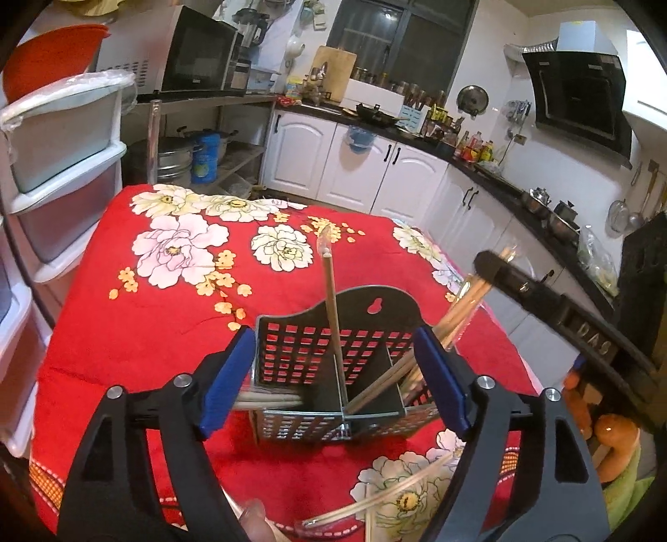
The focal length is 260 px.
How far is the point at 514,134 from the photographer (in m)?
1.495

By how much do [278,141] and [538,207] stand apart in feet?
5.058

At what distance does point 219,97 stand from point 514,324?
1399 mm

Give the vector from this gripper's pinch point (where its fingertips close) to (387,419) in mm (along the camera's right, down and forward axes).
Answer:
(44, 87, 46)

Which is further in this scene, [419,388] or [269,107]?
[269,107]

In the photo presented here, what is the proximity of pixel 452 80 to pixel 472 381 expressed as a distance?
247.2 centimetres

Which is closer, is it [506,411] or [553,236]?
[506,411]

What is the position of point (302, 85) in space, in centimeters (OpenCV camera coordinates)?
(-22.8, -137.7, 160.3)

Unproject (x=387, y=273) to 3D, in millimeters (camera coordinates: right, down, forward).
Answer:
(100, 14, 466)

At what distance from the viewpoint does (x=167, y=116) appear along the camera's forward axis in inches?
34.25

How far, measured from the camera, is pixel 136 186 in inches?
16.35

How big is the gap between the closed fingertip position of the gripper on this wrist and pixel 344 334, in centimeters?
8.0

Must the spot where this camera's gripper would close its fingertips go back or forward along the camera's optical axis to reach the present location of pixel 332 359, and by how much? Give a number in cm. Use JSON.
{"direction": "forward", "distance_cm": 6.9}

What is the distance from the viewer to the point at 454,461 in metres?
0.218

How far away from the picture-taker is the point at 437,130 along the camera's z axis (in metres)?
1.790

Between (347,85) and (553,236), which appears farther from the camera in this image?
(347,85)

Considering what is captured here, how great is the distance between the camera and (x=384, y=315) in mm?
198

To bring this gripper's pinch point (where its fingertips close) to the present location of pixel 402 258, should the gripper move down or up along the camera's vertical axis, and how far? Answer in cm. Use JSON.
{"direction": "up", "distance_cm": 5.0}

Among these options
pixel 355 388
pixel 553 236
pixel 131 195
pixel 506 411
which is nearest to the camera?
pixel 506 411

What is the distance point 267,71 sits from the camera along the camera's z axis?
110.8cm

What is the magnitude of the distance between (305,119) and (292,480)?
5.606 feet

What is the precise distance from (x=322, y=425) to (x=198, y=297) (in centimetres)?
23.7

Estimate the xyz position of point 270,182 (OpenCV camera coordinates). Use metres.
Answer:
(-0.443, -0.594, 1.726)

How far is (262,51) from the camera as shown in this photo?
1.303m

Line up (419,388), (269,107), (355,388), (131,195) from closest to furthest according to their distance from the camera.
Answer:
(419,388) < (355,388) < (131,195) < (269,107)

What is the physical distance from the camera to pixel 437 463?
0.214 meters

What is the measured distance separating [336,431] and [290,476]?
6.7 cm
